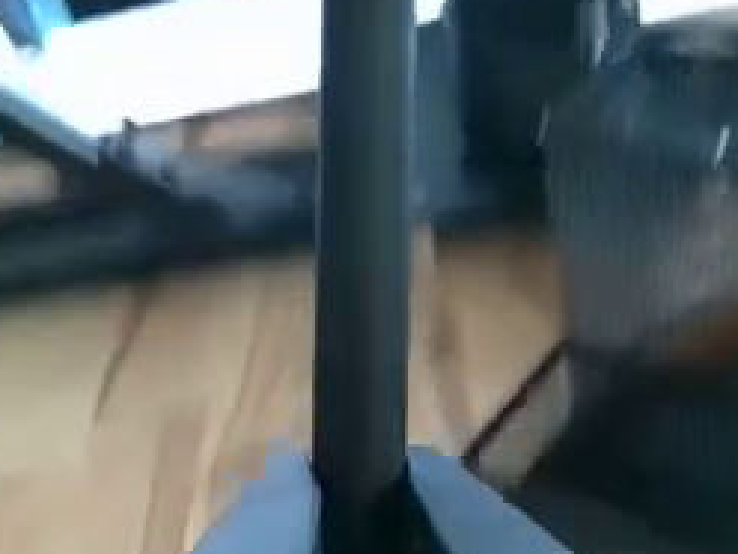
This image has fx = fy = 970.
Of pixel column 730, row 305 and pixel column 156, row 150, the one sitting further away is pixel column 156, row 150.
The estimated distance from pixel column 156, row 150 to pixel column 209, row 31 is 291 millimeters.
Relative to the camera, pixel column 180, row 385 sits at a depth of 342 millimeters.
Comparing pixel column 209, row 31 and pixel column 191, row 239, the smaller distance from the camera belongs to pixel column 191, row 239.
